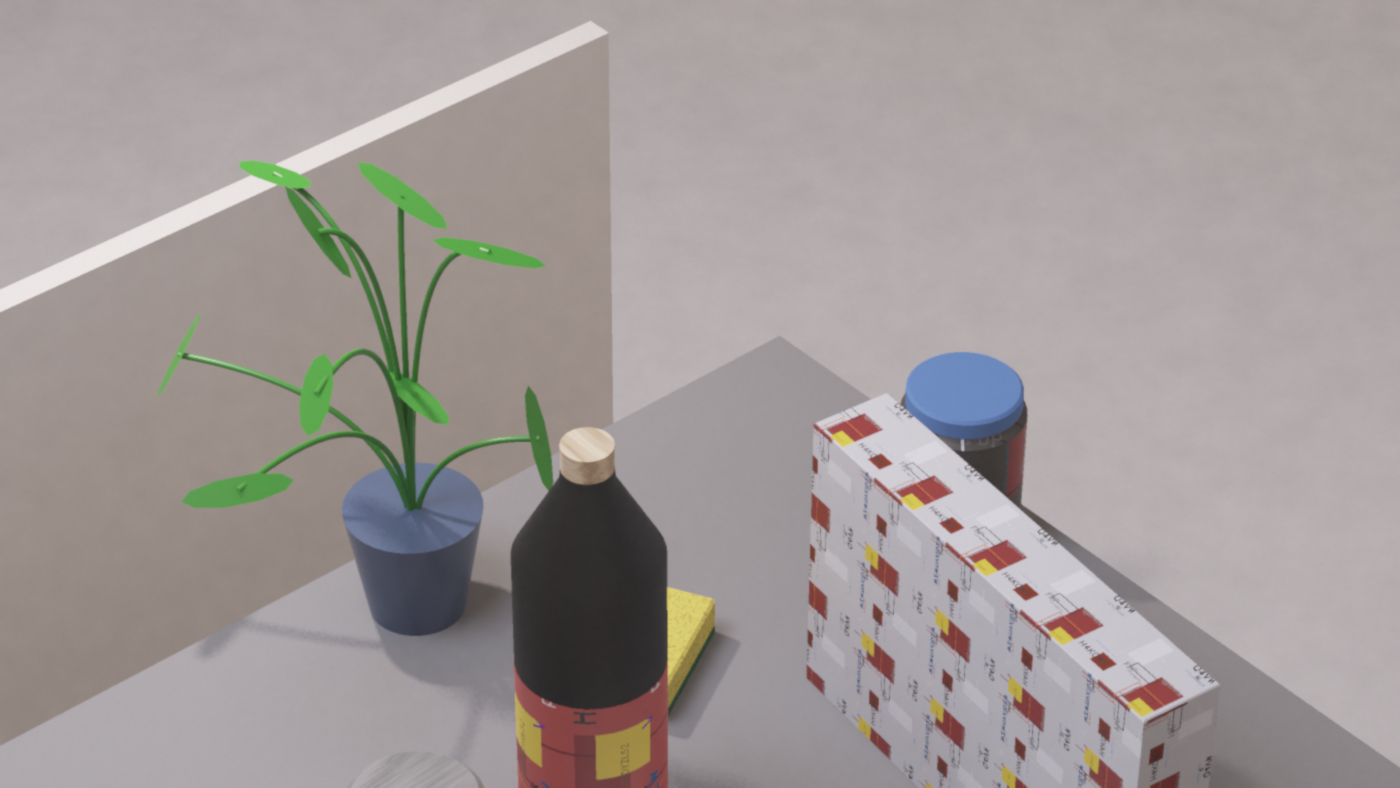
Measured from the camera, the box @ (x=982, y=629) is 7.3 feet away.
The camera depth at the bottle @ (x=590, y=630) is 7.0 feet.
The distance from the camera to the spot at (x=1239, y=347) exceeds that to the spot at (x=830, y=497) by 4.7 feet.
For the spot at (x=1007, y=326) versus the spot at (x=838, y=383), closer to the camera is the spot at (x=838, y=383).
